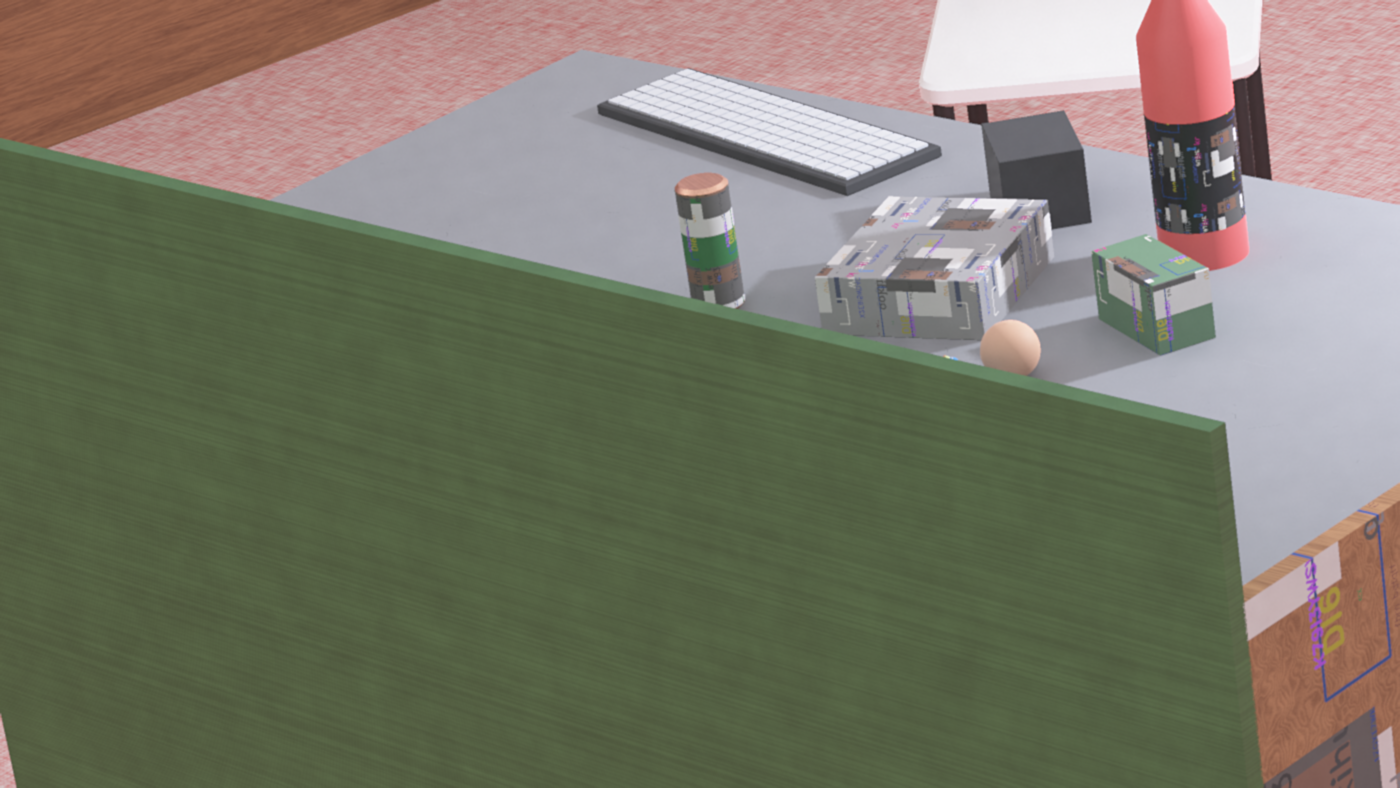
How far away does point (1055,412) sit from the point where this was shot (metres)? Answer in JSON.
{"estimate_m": 4.03}
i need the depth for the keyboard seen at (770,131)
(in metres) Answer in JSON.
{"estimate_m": 5.38}
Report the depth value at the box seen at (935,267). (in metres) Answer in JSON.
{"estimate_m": 4.85}
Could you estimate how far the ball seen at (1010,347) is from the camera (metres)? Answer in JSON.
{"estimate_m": 4.70}
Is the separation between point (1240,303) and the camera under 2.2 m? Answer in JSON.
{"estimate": false}
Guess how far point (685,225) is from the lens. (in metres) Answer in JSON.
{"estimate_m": 4.94}
